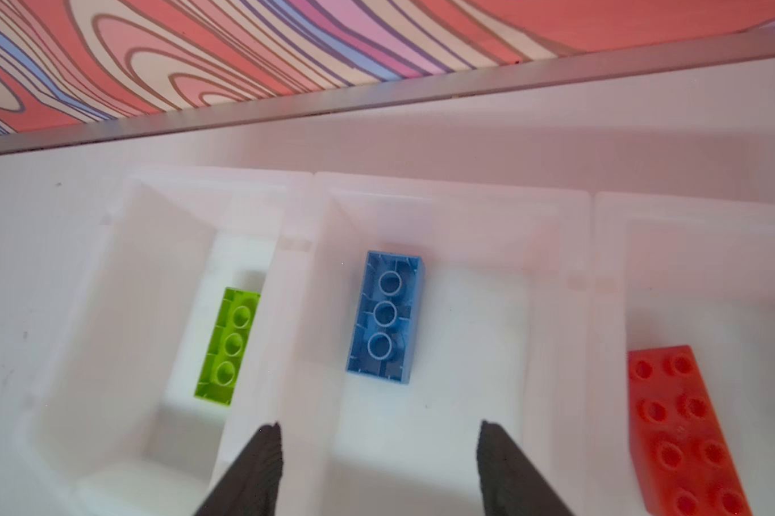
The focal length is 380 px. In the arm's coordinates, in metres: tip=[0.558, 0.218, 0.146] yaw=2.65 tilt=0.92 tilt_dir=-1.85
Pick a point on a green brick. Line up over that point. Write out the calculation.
Green brick: at (226, 348)
Going straight down, the gripper lands at: (432, 425)
Gap right in the picture ≈ -0.121 m
Gap up in the picture ≈ 0.040 m
Picture right, in the arm's axes = (cos(yaw), sin(yaw)) = (cos(2.65), sin(2.65)) = (-0.882, 0.472)
Picture up, in the arm's axes = (-sin(yaw), cos(yaw)) = (-0.472, -0.882)
Move = gap right × picture right + gap up × picture up = -0.121 × (-0.882, 0.472) + 0.040 × (-0.472, -0.882) = (0.088, -0.092) m
New position = tip + move = (0.558, 0.218) + (0.088, -0.092) = (0.646, 0.126) m
Length of the move = √(0.088² + (-0.092)²) = 0.127 m
Already lined up (within 0.02 m)? 0.127 ≥ 0.02, so no
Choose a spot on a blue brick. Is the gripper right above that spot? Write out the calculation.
Blue brick: at (382, 346)
Going straight down, the gripper lands at: (432, 425)
Gap right in the picture ≈ -0.022 m
Gap up in the picture ≈ 0.036 m
Picture right, in the arm's axes = (cos(yaw), sin(yaw)) = (cos(2.65), sin(2.65)) = (-0.882, 0.472)
Picture up, in the arm's axes = (-sin(yaw), cos(yaw)) = (-0.472, -0.882)
Move = gap right × picture right + gap up × picture up = -0.022 × (-0.882, 0.472) + 0.036 × (-0.472, -0.882) = (0.002, -0.042) m
New position = tip + move = (0.558, 0.218) + (0.002, -0.042) = (0.560, 0.176) m
Length of the move = √(0.002² + (-0.042)²) = 0.042 m
Lined up (within 0.02 m)? 0.042 ≥ 0.02, so no
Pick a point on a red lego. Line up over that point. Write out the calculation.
Red lego: at (692, 493)
Going straight down, the gripper lands at: (432, 425)
Gap right in the picture ≈ 0.107 m
Gap up in the picture ≈ -0.022 m
Picture right, in the arm's axes = (cos(yaw), sin(yaw)) = (cos(2.65), sin(2.65)) = (-0.882, 0.472)
Picture up, in the arm's axes = (-sin(yaw), cos(yaw)) = (-0.472, -0.882)
Move = gap right × picture right + gap up × picture up = 0.107 × (-0.882, 0.472) + (-0.022) × (-0.472, -0.882) = (-0.084, 0.070) m
New position = tip + move = (0.558, 0.218) + (-0.084, 0.070) = (0.474, 0.288) m
Length of the move = √((-0.084)² + 0.070²) = 0.109 m
Already lined up (within 0.02 m)? 0.109 ≥ 0.02, so no
